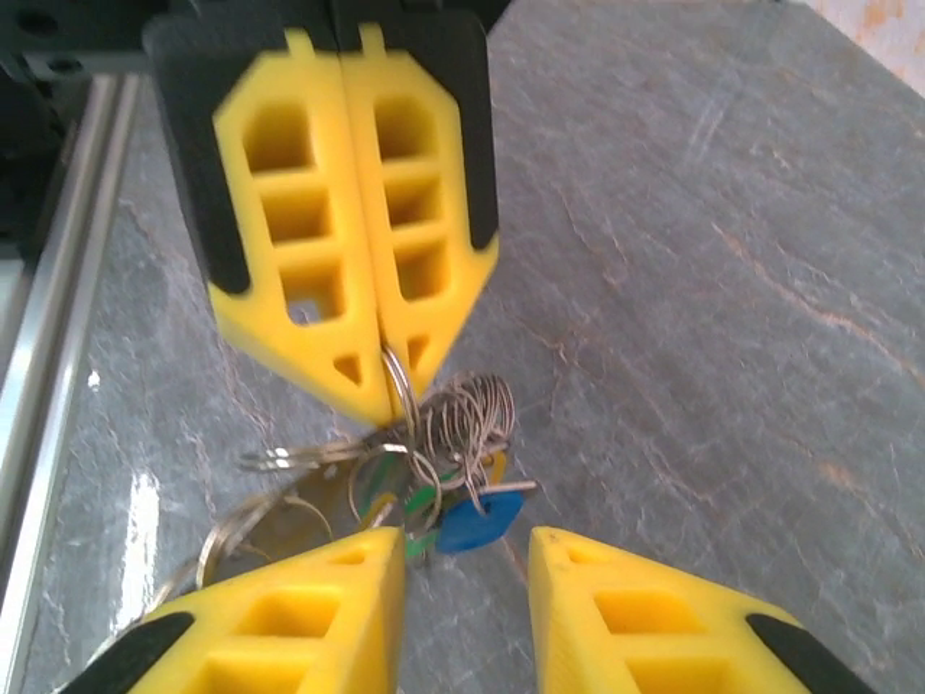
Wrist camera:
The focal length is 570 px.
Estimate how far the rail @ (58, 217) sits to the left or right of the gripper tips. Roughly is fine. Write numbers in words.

left: twenty-four centimetres

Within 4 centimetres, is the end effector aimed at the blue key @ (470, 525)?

yep

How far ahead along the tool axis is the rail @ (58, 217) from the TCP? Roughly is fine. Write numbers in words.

twenty-six centimetres

